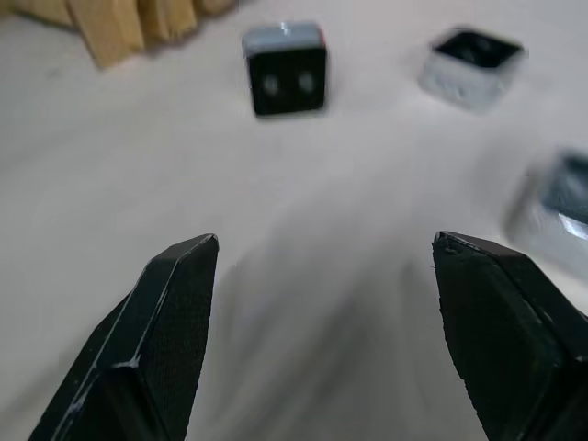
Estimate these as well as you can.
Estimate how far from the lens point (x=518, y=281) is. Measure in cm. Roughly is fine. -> 7 cm.
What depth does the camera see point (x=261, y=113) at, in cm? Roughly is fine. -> Point (x=261, y=113) sits about 21 cm away.
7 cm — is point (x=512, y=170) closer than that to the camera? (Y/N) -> N
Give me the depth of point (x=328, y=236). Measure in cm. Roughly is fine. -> It's 15 cm away.
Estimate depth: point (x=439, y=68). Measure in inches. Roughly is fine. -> Estimated at 8 in.
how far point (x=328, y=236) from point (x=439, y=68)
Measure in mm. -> They're about 133 mm apart.
